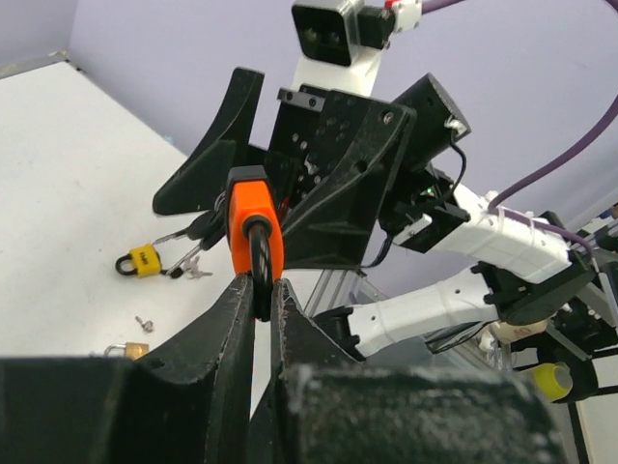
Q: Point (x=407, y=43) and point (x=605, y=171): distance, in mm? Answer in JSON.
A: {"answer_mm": 403}
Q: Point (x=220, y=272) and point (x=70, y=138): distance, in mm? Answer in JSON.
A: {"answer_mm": 364}
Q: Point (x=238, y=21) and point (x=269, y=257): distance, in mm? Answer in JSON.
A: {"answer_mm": 719}
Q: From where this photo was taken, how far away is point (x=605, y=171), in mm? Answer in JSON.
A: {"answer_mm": 745}
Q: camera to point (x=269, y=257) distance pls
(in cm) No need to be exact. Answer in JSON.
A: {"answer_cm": 15}
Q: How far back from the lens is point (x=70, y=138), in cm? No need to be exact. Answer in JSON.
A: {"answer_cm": 73}
